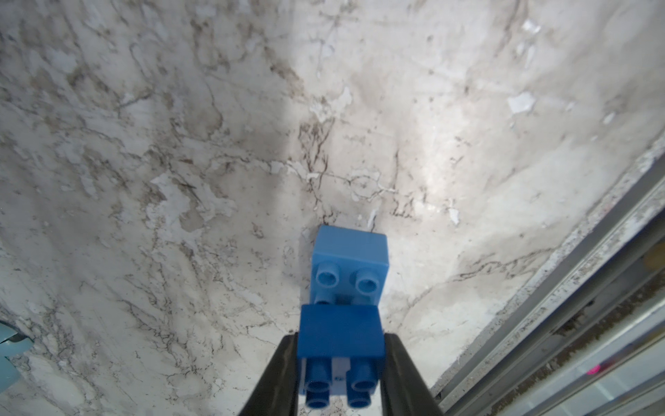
how to center the jaws on the light blue brick at [351, 260]? left or right, up or down, how much
In centimeters, please.
0.6 cm right, then 3.0 cm up

tool tip to the dark blue brick at [342, 323], in tool frame
In centimeters, please.
0.2 cm right, then 1.5 cm up, then 0.3 cm back

The light blue brick at [351, 260]: still ahead of the fingertips after they advance 2.7 cm in the direction they face? Reply YES or NO.
NO

